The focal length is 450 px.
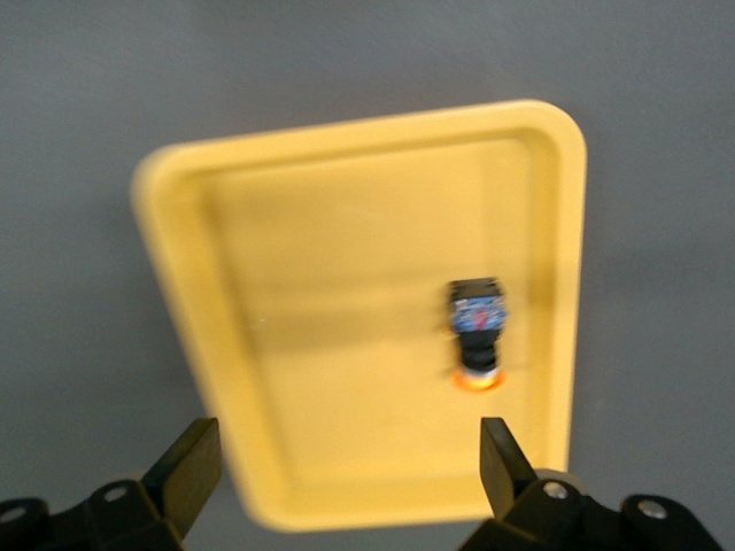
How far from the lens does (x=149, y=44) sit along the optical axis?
0.850 ft

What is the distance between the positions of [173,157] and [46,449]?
320mm

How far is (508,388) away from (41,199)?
14.44 inches

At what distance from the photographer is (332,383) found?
35.5 cm

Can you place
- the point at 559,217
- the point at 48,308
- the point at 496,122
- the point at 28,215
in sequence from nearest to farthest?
the point at 496,122
the point at 559,217
the point at 28,215
the point at 48,308

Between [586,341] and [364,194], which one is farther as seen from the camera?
[586,341]

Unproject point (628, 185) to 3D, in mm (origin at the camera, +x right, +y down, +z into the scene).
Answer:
(167, -60, 286)

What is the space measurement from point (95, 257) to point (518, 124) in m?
0.30

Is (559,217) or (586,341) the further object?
(586,341)

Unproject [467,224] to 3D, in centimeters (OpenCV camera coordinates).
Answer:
(6.5, -3.5, 29.7)

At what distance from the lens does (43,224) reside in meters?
0.31

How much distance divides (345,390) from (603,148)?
0.25 metres

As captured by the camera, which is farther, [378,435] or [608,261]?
[378,435]

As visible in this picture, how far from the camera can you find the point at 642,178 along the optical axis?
0.932 ft

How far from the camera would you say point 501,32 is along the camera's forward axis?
0.826ft

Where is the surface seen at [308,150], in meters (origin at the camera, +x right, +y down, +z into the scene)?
(-0.036, -0.072, 0.254)

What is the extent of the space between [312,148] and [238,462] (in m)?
0.27

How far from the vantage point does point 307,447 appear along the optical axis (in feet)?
1.26

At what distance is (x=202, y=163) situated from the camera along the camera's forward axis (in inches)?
10.13

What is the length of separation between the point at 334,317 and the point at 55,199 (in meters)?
0.21

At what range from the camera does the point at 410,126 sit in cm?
24.9

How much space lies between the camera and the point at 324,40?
0.840 feet

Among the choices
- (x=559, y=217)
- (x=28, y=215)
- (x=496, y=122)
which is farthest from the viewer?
(x=28, y=215)
